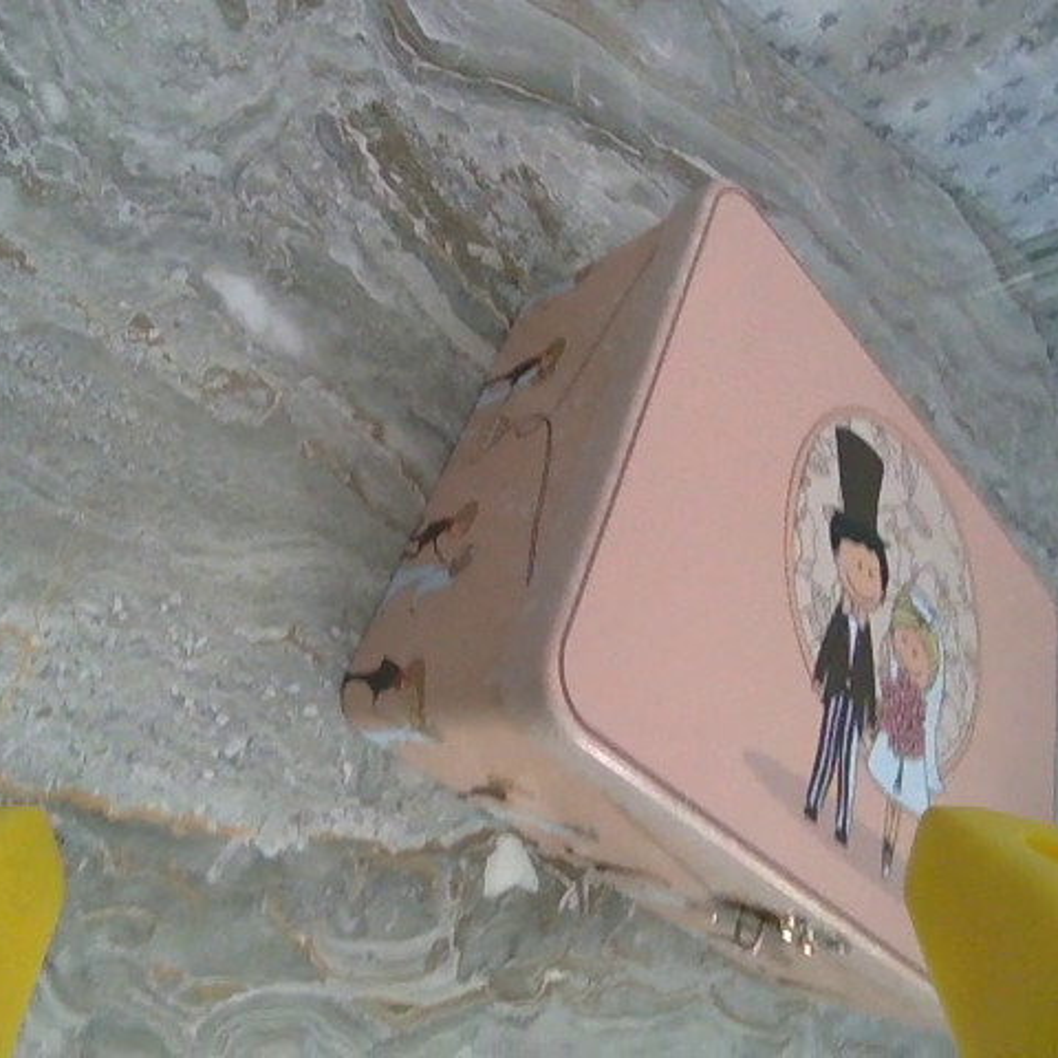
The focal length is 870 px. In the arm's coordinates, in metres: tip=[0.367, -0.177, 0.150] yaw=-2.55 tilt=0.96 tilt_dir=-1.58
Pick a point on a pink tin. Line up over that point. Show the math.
Pink tin: pixel (706, 627)
Where the gripper would land: (104, 822)
Offset right in the picture ≈ 0.107 m
Offset up in the picture ≈ 0.045 m
Picture right, in the arm's axes = (cos(yaw), sin(yaw)) = (cos(-2.55), sin(-2.55)) = (-0.830, -0.558)
Picture up, in the arm's axes = (-sin(yaw), cos(yaw)) = (0.558, -0.830)
Move = offset right × picture right + offset up × picture up = 0.107 × (-0.830, -0.558) + 0.045 × (0.558, -0.830) = (-0.064, -0.097) m
Target = tip + move = (0.367, -0.177) + (-0.064, -0.097) = (0.303, -0.274) m
Distance to move = √((-0.064)² + (-0.097)²) = 0.116 m
Lined up before the move (within 0.02 m)? 0.116 ≥ 0.02, so no
